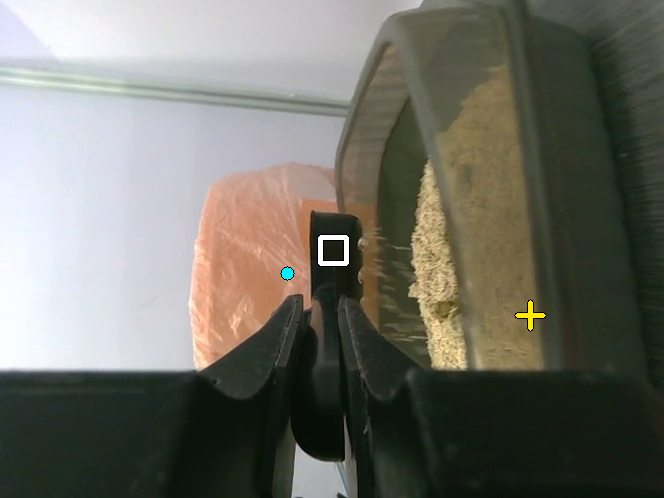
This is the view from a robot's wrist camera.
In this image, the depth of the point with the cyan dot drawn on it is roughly 42 cm.
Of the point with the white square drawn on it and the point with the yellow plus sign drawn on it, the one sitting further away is the point with the white square drawn on it.
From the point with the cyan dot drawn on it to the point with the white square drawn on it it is 23 cm.
